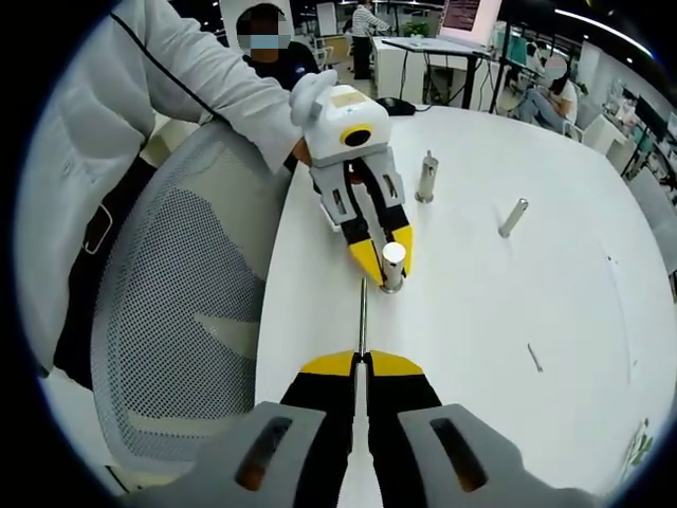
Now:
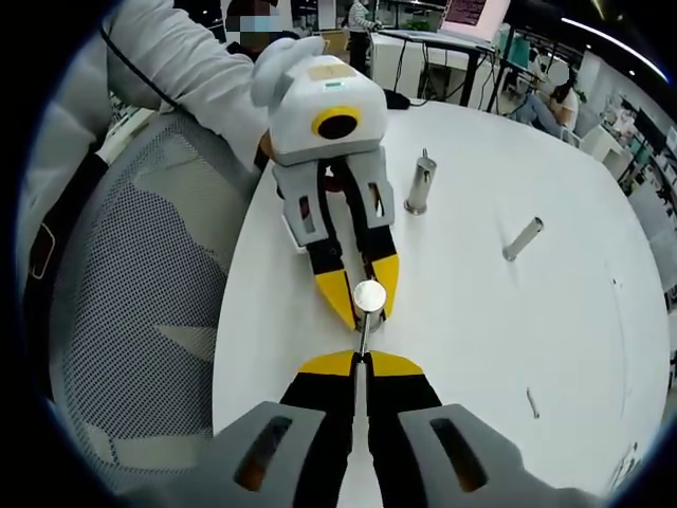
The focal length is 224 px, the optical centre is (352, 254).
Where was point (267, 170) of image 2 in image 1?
[298, 171]
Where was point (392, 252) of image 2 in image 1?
[406, 223]
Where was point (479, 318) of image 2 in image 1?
[480, 281]
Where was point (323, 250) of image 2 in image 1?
[353, 226]
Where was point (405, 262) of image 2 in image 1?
[417, 235]
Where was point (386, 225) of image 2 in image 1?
[399, 204]
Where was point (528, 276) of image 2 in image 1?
[522, 250]
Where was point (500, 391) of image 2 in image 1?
[504, 343]
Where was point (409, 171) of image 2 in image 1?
[418, 169]
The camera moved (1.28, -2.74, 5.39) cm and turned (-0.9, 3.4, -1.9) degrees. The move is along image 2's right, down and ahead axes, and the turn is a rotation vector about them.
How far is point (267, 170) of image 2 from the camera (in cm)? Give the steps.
Same point in image 1: (298, 171)
Lens distortion: too large to triangulate
Estimated depth ≈ 28.7 cm
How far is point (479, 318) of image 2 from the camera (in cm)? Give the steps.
Same point in image 1: (480, 281)
Lens distortion: too large to triangulate
Estimated depth ≈ 17.8 cm
